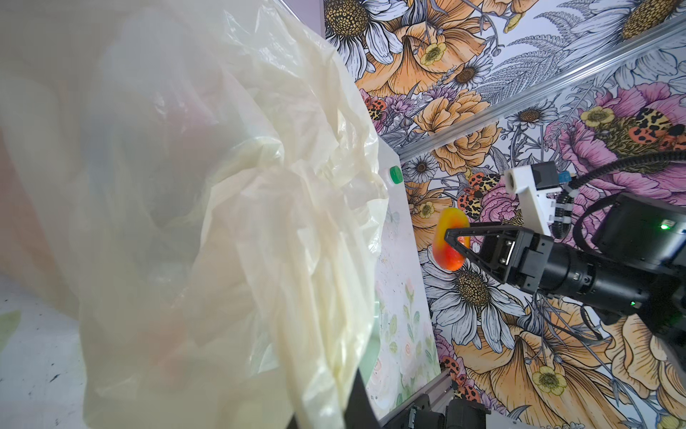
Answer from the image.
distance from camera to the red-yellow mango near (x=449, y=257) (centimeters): 32.5
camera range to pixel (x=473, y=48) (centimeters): 63.4
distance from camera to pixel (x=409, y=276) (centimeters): 72.4
